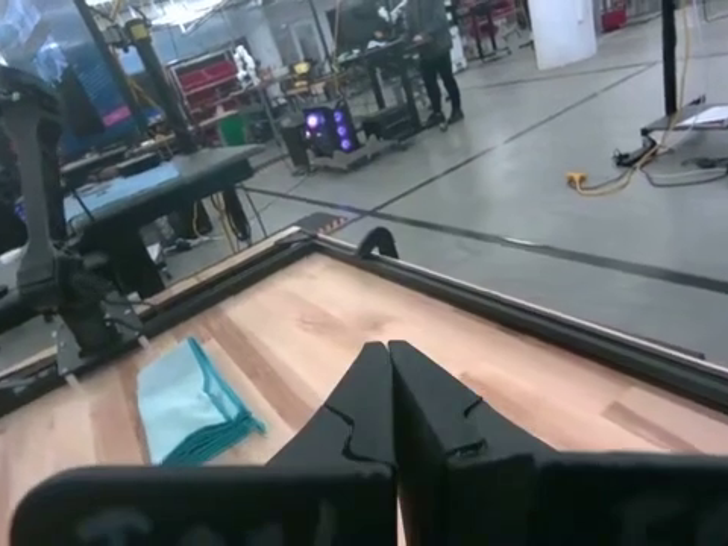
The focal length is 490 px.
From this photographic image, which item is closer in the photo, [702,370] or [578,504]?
[578,504]

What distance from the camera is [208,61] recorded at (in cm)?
475.5

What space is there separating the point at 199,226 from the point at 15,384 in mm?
3337

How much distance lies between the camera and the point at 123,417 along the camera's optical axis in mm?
550

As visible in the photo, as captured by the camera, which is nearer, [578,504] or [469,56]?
[578,504]

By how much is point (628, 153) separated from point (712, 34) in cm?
220.0

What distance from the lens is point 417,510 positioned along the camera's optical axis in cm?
7.7

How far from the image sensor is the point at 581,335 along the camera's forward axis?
0.439 meters

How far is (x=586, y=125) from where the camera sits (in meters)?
3.942

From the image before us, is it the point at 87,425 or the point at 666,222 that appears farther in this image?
the point at 666,222

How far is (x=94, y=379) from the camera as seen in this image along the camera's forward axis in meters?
0.654

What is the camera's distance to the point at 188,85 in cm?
475.4

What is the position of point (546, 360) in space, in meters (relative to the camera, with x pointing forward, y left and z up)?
(0.442, -0.160, -0.077)

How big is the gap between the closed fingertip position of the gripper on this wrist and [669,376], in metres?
0.351

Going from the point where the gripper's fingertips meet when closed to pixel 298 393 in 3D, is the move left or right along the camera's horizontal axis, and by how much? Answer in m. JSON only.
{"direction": "left", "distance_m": 0.072}

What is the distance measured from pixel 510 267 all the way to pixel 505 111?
313.4 cm

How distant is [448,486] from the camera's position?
2.47 inches

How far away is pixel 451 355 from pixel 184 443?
265mm

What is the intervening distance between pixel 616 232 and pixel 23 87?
8.054 ft

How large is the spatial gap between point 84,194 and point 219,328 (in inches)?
32.72

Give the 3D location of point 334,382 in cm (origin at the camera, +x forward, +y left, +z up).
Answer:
(49.9, 3.1, -11.2)

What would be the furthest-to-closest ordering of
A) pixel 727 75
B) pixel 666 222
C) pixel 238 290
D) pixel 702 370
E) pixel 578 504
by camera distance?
pixel 727 75 → pixel 666 222 → pixel 238 290 → pixel 702 370 → pixel 578 504

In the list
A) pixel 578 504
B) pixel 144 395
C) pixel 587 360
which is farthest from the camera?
pixel 144 395

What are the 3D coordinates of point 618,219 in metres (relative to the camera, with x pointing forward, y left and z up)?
(2.541, -1.272, 0.271)

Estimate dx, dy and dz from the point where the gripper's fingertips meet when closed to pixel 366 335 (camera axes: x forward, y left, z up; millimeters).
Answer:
(451, 2, -53)

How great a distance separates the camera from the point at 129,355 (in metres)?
0.690

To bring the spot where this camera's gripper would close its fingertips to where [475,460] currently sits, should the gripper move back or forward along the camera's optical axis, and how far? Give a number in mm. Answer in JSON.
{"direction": "back", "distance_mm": 51}
